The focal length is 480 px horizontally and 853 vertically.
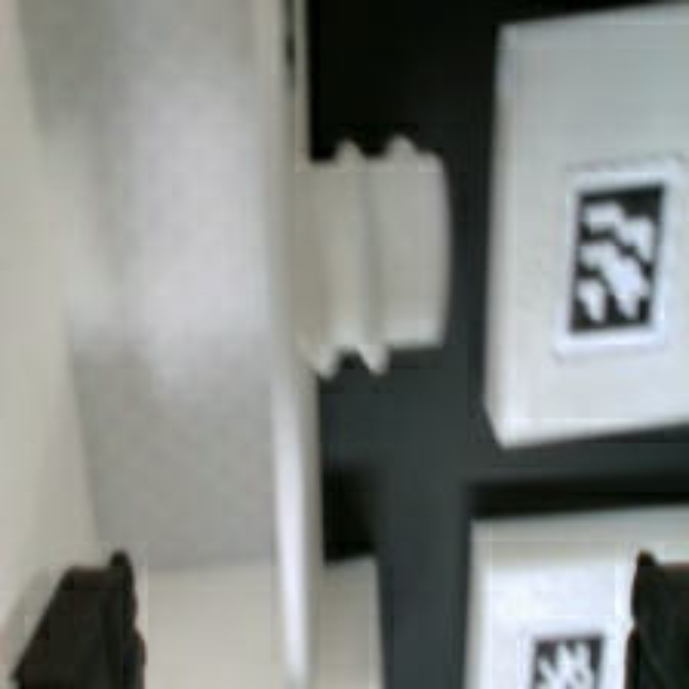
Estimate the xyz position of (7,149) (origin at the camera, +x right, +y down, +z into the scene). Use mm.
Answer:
(-70, -22, 100)

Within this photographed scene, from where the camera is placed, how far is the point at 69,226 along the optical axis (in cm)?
11.5

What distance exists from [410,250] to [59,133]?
0.084 metres

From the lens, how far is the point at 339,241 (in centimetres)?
7.8

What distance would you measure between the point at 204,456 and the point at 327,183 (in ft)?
0.229

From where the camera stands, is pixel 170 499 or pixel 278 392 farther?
pixel 170 499

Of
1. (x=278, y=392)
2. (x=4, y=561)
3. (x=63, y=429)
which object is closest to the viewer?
(x=278, y=392)

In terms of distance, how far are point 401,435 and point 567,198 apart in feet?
0.170

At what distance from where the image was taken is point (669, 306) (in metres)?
0.110

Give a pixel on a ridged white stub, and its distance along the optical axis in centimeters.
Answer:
(376,262), 7.8 centimeters

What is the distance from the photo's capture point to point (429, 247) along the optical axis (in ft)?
0.260

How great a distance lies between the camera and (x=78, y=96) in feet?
0.358

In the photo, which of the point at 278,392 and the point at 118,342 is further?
the point at 118,342

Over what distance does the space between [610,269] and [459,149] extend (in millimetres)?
36

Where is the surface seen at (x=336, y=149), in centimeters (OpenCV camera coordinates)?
(-0.3, -2.5, 11.3)

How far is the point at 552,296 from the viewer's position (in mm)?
109

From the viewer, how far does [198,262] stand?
0.118m

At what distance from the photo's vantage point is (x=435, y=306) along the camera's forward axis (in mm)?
81
